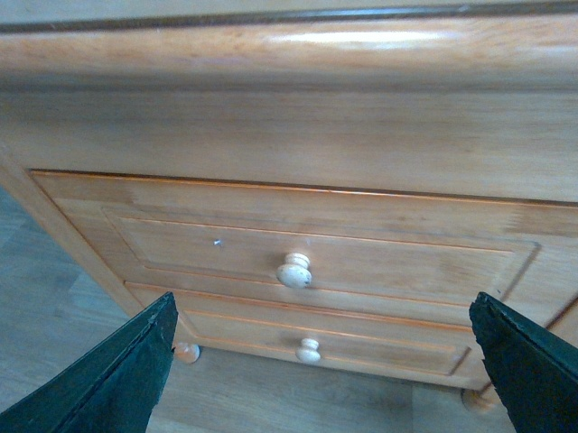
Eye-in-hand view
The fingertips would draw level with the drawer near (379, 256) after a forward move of 12 cm.
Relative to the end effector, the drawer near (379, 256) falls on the right.
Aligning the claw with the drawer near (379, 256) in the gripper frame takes 5 cm right and 7 cm down.
